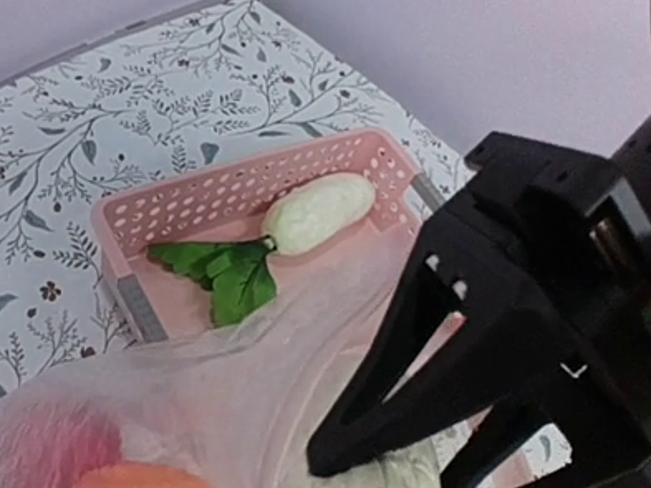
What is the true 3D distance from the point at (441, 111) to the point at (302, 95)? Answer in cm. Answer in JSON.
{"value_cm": 21}

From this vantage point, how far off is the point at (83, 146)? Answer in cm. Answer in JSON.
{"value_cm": 49}

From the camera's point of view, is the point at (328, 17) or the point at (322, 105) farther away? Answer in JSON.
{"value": "point at (328, 17)"}

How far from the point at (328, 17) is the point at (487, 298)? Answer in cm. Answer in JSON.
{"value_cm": 73}

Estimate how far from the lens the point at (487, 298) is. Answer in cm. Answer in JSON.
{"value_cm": 12}

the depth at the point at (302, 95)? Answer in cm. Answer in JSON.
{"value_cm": 66}

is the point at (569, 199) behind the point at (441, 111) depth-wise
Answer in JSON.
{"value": false}

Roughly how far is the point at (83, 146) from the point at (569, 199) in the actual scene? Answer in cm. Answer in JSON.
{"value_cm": 48}

